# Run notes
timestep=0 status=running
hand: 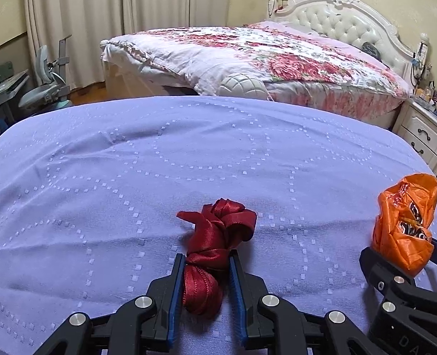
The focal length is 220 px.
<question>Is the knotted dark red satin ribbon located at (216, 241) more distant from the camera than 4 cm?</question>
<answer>Yes.</answer>
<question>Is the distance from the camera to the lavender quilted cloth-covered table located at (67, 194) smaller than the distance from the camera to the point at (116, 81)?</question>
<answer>Yes.</answer>
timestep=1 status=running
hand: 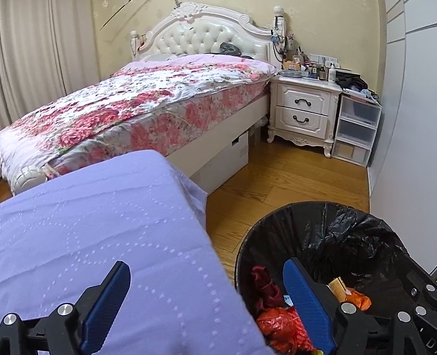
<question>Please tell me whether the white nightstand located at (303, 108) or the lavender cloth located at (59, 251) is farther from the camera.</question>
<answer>white nightstand</answer>
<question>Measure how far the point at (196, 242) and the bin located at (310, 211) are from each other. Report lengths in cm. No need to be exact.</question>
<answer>23</answer>
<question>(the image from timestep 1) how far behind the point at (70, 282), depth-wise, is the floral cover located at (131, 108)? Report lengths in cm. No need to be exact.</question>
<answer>52</answer>
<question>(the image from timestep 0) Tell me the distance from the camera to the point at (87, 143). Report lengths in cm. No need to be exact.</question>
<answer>21</answer>
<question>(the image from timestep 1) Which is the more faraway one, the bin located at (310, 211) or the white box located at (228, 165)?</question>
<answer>white box</answer>
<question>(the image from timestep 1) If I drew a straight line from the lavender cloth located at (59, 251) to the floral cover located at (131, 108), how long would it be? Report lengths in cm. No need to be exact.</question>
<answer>60</answer>
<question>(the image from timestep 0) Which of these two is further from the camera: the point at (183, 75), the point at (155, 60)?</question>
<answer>point at (155, 60)</answer>
